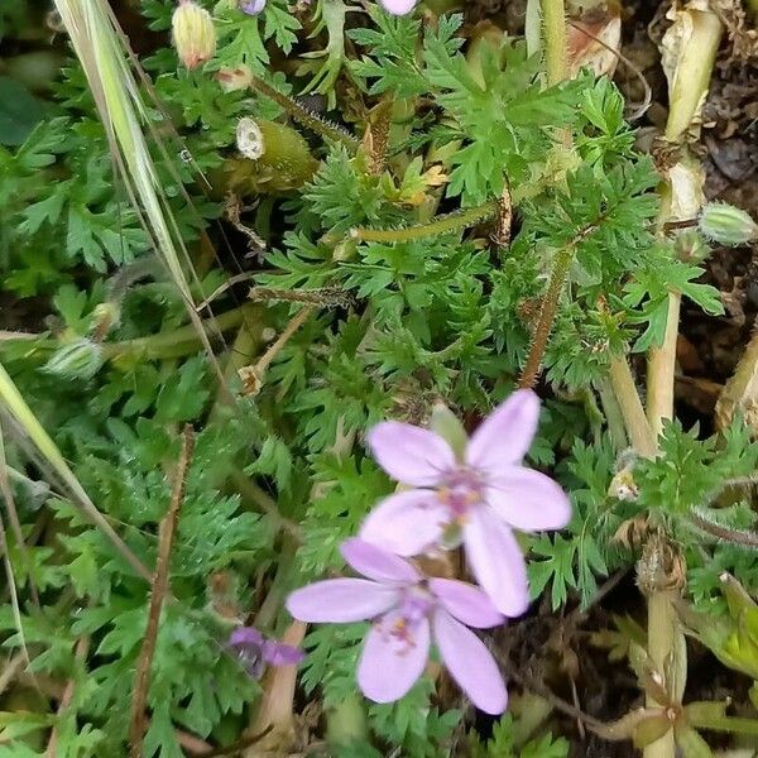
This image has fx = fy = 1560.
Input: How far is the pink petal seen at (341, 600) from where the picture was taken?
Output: 10.9 cm
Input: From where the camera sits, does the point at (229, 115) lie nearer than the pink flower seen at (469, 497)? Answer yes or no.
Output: no
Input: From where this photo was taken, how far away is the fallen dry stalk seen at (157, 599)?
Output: 11.6 cm
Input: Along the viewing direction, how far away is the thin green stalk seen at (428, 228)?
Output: 12.0 cm
